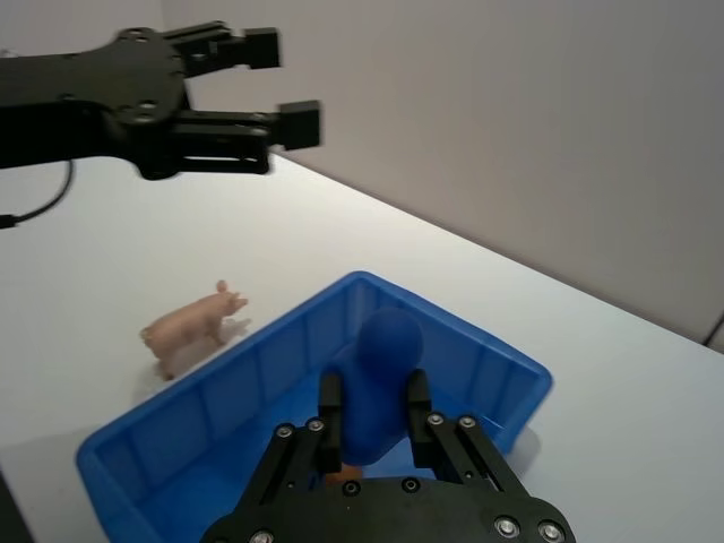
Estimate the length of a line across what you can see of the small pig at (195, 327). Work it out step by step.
Actual size ≈ 8.8 cm
Edges: (155, 354), (242, 297)
Size in the image = sqrt((242 - 155)^2 + (354 - 297)^2) = 104 px
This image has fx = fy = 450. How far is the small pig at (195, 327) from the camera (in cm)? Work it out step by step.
Depth = focal length * actual size / size in the image = 450 * 8.8 / 104 = 38.1 cm
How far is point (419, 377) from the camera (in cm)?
16.3
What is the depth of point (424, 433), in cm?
14.6
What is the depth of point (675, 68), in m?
0.364
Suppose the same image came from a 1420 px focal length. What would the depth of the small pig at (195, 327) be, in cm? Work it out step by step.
Depth = focal length * actual size / size in the image = 1420 * 8.8 / 104 = 120.2 cm
